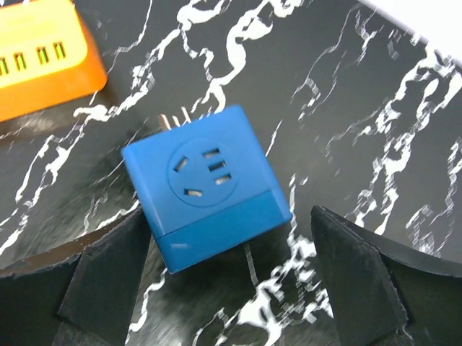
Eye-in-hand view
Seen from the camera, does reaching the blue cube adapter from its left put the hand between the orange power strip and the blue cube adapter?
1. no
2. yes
2. yes
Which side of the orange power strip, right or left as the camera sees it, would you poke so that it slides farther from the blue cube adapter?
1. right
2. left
1. right
